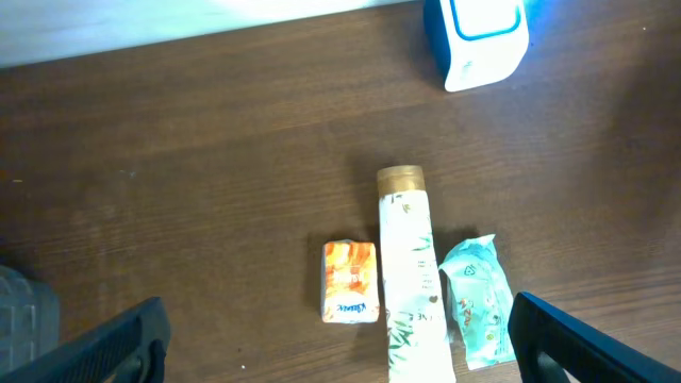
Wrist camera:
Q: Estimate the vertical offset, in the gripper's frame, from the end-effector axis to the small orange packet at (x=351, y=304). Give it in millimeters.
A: down 172
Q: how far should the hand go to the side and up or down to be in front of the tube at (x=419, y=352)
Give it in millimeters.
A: right 71 and down 193
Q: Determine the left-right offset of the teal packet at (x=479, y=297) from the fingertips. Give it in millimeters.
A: right 126
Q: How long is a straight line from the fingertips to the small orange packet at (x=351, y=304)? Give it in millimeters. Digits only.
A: 249
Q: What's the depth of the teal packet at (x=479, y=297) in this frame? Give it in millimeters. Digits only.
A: 313
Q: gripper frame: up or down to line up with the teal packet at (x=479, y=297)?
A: down
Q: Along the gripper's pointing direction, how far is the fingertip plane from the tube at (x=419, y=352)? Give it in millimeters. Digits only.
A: 144
